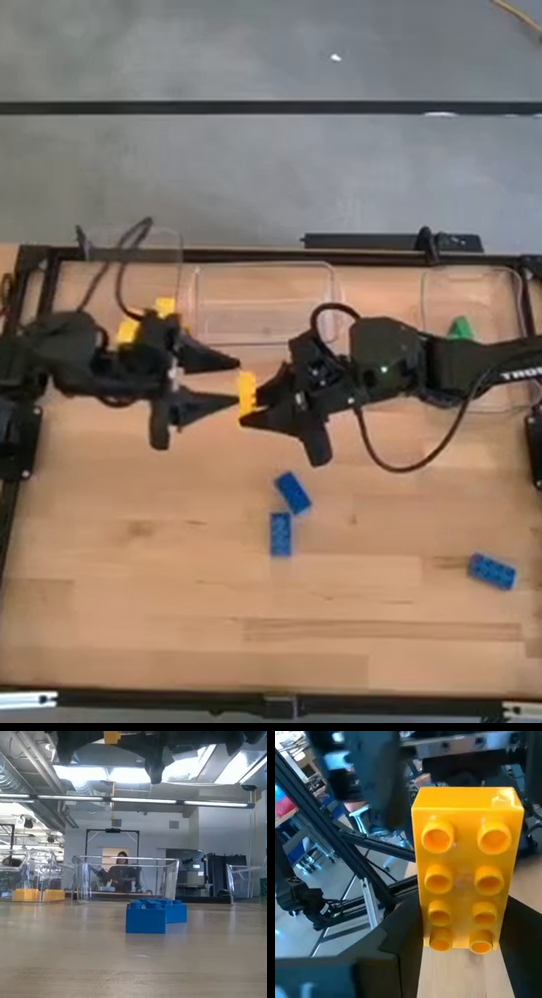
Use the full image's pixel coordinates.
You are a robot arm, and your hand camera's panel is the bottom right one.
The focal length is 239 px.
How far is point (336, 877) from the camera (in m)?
3.186
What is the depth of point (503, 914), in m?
0.087
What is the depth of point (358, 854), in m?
0.550
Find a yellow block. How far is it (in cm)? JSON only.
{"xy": [467, 872], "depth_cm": 7.8}
